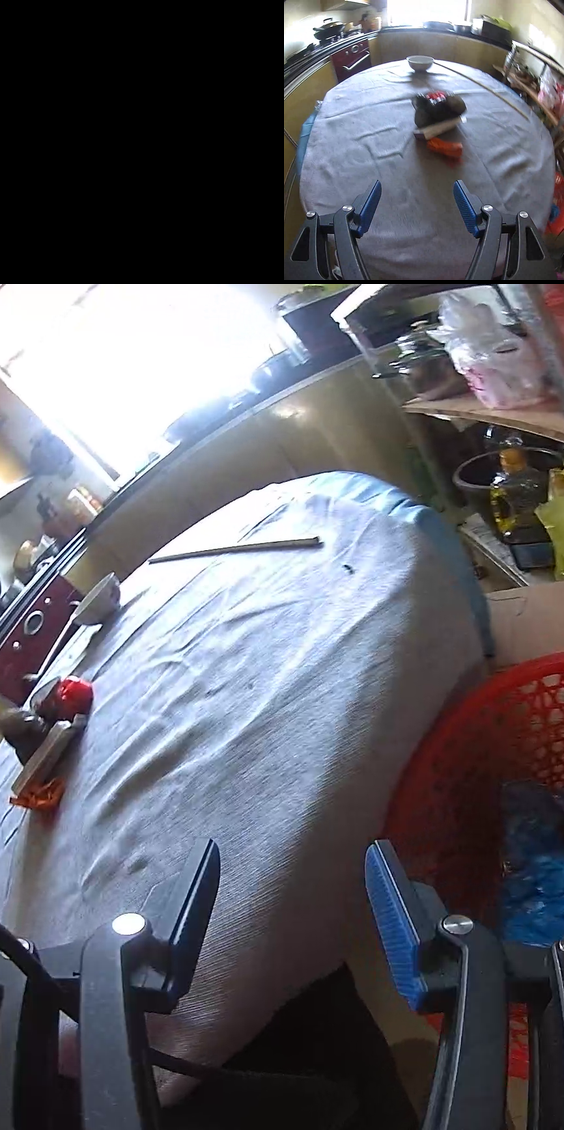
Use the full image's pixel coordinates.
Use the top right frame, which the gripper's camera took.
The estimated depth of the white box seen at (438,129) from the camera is 26 cm.
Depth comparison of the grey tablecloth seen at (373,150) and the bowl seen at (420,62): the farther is the bowl.
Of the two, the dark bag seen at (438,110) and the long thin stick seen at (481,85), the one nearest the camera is the dark bag.
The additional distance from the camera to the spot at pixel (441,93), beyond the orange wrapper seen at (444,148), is 8 cm.
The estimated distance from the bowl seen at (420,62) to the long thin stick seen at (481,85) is 27 cm.
